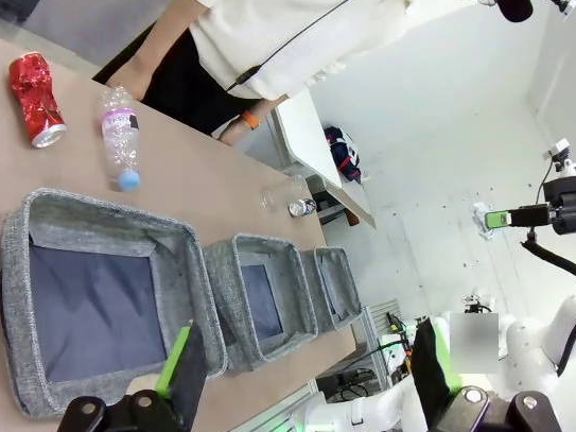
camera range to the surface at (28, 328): 10.8 inches
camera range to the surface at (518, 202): 130.2 inches
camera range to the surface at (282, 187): 45.3 inches
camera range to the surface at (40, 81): 16.1 inches
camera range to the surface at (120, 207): 16.9 inches
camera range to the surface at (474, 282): 132.7 inches
